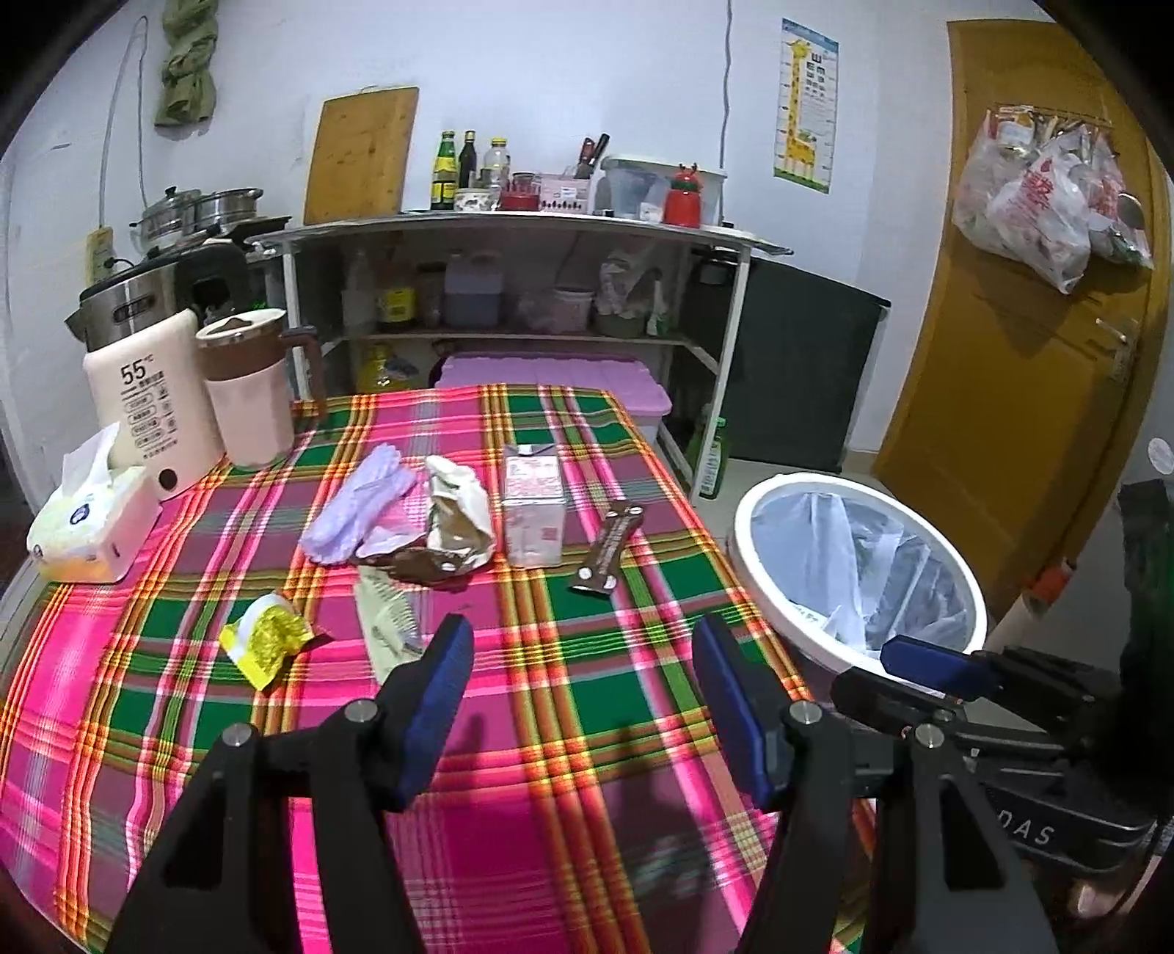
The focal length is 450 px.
Would you mind estimating how wide the pink-lidded box located at (532, 481) is? Reply in plain English.
Around 3.6 centimetres across.
Kindly provide the distance between the pink-lidded box located at (532, 481) and the white lined trash bin located at (841, 568). Reply in plain English.
I'd say 34.2 centimetres.
Is the pink-lidded box located at (532, 481) farther from the camera than the plaid cloth, or is it the other way around? Reply in plain English.
That's the pink-lidded box.
Looking at this picture, how long is the pink-lidded box located at (532, 481)? Reply in plain English.
Probably 8.1 centimetres.
